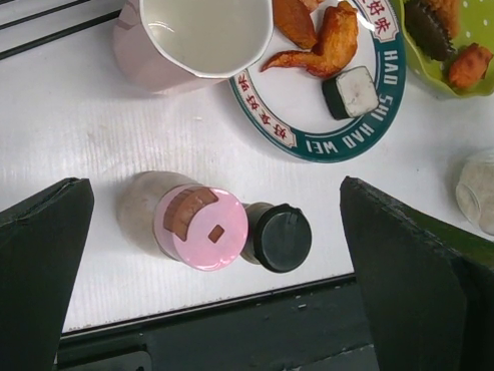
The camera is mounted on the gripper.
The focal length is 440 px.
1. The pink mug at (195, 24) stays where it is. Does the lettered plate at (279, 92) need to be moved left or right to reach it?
Left
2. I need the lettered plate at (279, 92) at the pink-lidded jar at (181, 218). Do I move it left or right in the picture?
Left
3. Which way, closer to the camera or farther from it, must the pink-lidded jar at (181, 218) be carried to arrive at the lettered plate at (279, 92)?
Farther
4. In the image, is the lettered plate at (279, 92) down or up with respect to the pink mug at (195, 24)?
Down
